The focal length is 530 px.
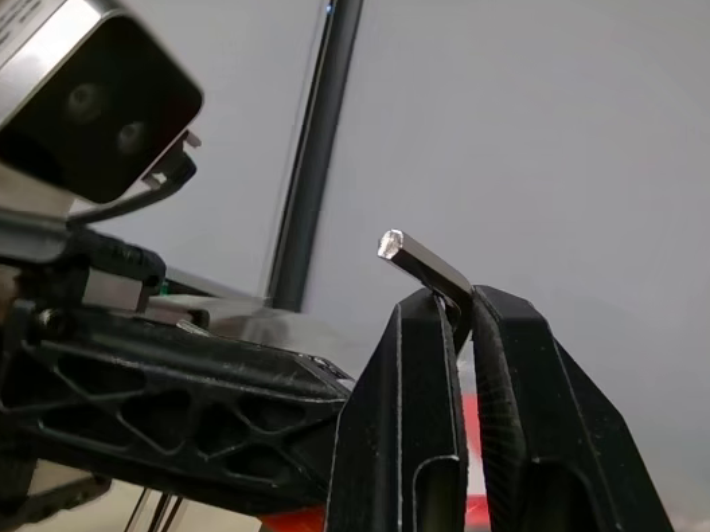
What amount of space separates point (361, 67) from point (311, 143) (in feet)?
0.466

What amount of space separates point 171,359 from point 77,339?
0.019 meters

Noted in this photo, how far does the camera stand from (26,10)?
0.107 meters

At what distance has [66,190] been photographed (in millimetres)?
121

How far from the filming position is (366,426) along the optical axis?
65 mm

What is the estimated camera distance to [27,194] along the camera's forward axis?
12.1 centimetres

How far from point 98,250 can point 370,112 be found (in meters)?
0.773

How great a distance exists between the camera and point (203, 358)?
3.66 inches

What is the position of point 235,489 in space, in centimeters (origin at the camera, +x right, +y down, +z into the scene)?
(-2.0, 3.8, 8.9)

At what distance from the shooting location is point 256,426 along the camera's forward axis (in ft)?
0.284

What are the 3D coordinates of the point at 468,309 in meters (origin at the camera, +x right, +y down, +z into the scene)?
(0.020, 0.008, 0.094)

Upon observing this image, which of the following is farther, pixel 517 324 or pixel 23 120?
pixel 23 120

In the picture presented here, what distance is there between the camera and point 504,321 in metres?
0.077

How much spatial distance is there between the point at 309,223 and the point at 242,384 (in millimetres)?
808

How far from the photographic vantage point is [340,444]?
6.4cm

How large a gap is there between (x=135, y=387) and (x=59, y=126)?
0.058 m

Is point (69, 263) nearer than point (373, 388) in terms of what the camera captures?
No

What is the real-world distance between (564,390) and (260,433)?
0.157 feet

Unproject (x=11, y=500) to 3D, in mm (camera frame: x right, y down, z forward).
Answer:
(-69, 47, 107)

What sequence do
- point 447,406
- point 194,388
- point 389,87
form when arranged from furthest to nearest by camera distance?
point 389,87, point 194,388, point 447,406

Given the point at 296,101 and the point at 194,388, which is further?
the point at 296,101

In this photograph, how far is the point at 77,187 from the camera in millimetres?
122

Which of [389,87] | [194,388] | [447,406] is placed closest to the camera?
[447,406]
